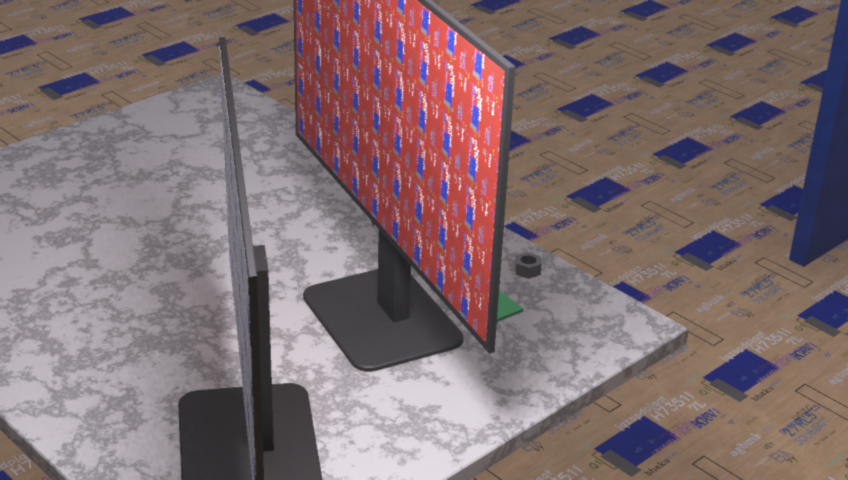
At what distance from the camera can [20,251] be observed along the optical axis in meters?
2.160

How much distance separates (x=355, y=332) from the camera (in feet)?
6.540

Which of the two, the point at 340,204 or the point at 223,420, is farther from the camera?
the point at 340,204

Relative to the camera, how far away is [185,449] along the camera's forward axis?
5.808ft

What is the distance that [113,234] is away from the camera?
7.251 ft

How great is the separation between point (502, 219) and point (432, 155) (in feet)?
0.545

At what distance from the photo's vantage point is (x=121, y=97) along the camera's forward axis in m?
4.199

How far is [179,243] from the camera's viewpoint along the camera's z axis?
2194 millimetres

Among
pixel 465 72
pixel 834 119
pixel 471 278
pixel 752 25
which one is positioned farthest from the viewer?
pixel 752 25

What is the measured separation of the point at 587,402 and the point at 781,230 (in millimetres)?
1901

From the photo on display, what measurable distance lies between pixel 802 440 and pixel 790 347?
332 millimetres

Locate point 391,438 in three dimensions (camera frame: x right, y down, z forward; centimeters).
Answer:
(-4.2, 25.4, 181.7)

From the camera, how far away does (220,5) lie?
4.810m

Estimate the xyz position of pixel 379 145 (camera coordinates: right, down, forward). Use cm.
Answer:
(-5.9, -12.6, 189.7)

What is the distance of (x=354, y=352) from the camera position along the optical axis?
195.3cm

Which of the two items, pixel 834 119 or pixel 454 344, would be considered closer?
pixel 454 344

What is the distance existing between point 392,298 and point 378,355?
0.306 feet
